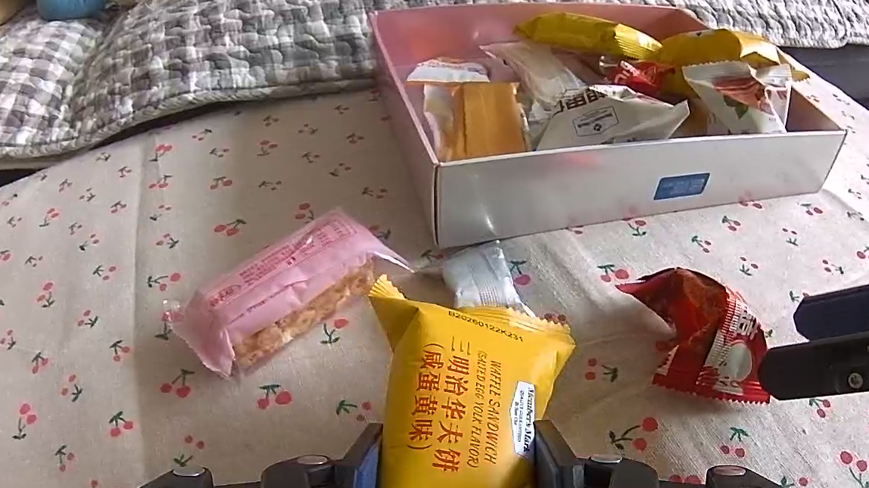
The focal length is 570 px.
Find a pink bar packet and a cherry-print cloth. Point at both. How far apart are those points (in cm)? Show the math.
Pink bar packet: pixel (241, 317), depth ≈ 20.3 cm
Cherry-print cloth: pixel (39, 385), depth ≈ 20.4 cm
Gap across the image ≈ 11.5 cm
Depth gap = 20.4 - 20.3 = 0.1 cm
Distance = sqrt(gap across the image^2 + depth gap^2) = sqrt(11.5^2 + 0.1^2) = 11.5 cm
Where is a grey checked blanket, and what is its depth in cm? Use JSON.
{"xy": [263, 13], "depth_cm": 36.7}
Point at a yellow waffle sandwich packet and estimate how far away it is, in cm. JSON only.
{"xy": [472, 375], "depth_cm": 14.3}
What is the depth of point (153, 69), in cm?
33.8
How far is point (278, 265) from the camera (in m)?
0.219
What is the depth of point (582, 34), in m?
0.318
